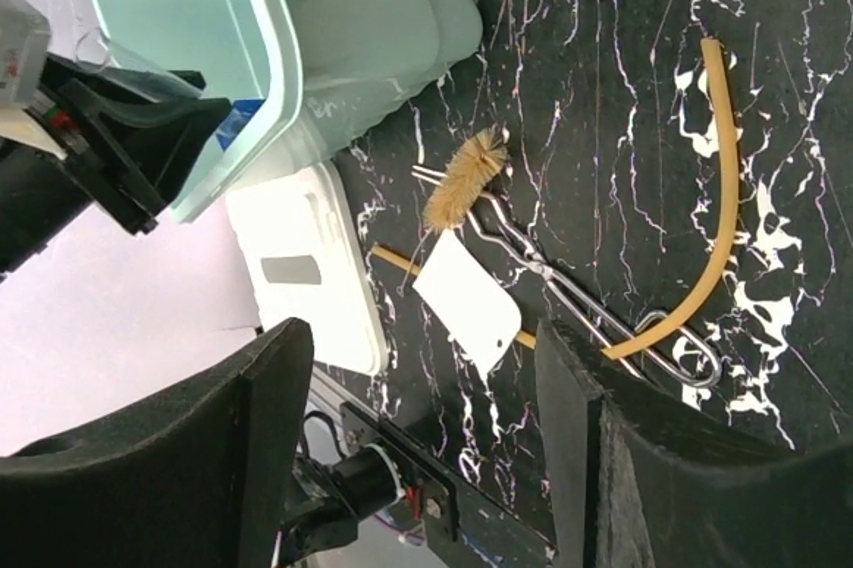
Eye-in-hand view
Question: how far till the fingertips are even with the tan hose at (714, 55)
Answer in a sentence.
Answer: The along-axis distance from the fingertips to the tan hose at (714, 55) works out to 0.153 metres.

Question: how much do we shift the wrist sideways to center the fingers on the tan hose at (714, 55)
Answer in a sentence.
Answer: Measured sideways from the fingers, the position of the tan hose at (714, 55) is 0.120 metres to the right.

